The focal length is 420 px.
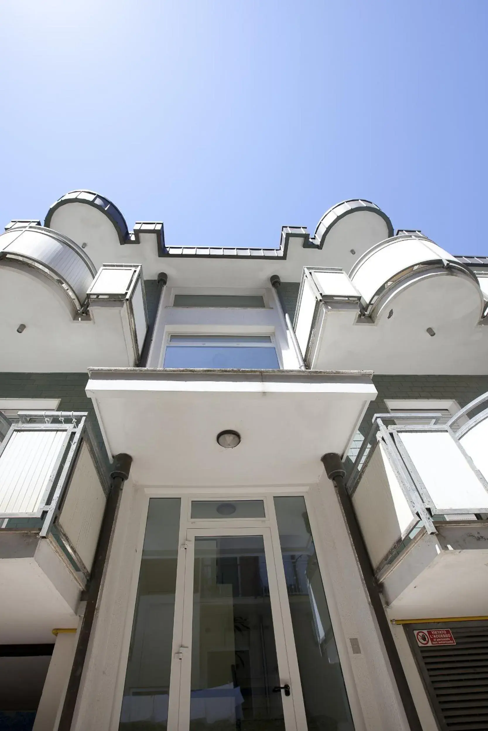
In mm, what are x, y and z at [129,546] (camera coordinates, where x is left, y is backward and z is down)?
(1367, -4973, 2169)

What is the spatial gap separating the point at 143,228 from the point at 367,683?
10.1 meters

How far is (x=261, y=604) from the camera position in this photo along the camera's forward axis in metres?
4.66

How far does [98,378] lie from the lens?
487 centimetres

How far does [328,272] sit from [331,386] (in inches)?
146

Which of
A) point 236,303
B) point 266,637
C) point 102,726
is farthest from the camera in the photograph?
point 236,303

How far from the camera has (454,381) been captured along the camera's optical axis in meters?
7.63

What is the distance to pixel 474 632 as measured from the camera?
167 inches

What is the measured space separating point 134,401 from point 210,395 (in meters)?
0.90

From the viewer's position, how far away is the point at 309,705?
395cm

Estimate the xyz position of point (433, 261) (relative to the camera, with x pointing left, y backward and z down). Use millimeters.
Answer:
(-3226, -7094, -1778)

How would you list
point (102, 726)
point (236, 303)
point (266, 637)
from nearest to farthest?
point (102, 726) < point (266, 637) < point (236, 303)

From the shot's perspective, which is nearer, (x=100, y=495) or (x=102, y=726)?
(x=102, y=726)

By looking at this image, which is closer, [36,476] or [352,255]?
[36,476]

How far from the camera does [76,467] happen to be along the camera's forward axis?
4.02 meters

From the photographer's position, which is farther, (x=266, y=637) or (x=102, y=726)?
(x=266, y=637)

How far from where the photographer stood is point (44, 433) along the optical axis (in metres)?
4.09

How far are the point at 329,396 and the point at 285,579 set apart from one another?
2204mm

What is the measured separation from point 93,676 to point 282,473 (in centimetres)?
307

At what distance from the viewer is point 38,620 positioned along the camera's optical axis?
3.98 metres

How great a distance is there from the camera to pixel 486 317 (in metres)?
7.49

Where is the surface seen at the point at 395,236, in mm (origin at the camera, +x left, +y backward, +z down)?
(-2970, -8141, -2526)

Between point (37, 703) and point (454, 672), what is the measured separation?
4.32m
